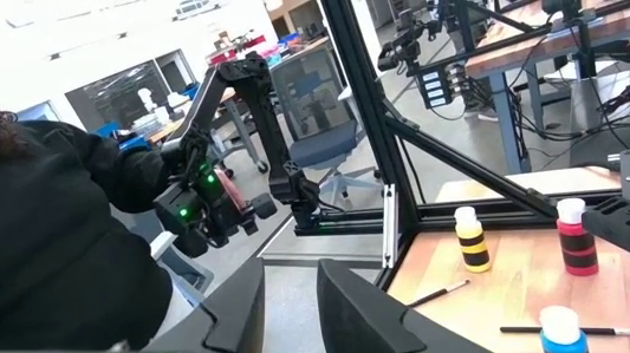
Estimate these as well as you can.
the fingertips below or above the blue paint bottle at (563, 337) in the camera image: above
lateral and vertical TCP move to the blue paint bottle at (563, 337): 26.1 cm right, then 17.0 cm down
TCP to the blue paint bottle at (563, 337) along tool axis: 18.2 cm
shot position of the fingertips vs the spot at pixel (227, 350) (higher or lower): higher
